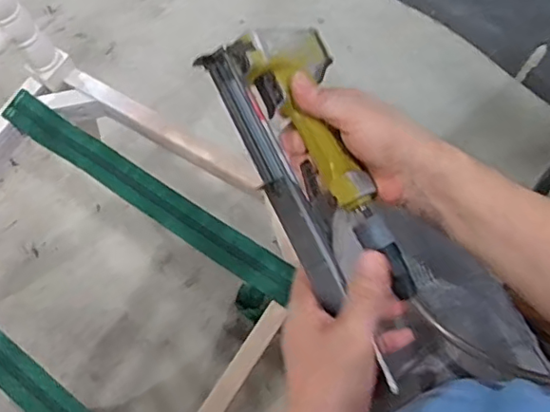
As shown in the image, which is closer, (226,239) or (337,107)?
(337,107)

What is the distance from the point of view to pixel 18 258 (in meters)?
1.085

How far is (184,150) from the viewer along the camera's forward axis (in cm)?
73.7

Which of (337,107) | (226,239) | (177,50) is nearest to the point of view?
(337,107)

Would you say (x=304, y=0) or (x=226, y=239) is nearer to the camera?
(x=226, y=239)

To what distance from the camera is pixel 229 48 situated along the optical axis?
0.447m

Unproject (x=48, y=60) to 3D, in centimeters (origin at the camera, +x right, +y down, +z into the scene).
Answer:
(-29.7, -19.1, 72.2)

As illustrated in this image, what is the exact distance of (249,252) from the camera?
2.313 ft

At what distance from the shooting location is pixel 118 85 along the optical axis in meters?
1.177

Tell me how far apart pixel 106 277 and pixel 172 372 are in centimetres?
21.9

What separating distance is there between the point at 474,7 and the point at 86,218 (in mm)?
980

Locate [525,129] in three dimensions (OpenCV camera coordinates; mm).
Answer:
(518, -160, 1202)

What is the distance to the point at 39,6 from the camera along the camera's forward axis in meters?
1.263

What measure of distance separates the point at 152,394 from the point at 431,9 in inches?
41.49

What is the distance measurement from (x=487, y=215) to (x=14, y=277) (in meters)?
0.918

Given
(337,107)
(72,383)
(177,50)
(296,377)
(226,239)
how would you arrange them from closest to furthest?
1. (296,377)
2. (337,107)
3. (226,239)
4. (72,383)
5. (177,50)

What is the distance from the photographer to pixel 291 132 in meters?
0.493

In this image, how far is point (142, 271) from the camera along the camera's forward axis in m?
1.095

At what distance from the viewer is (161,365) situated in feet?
3.486

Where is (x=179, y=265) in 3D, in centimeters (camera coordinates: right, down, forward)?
(-19.2, 11.8, 113.0)

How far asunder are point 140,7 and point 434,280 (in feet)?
3.193

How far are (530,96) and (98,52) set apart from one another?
0.903m

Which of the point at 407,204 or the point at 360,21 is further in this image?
the point at 360,21
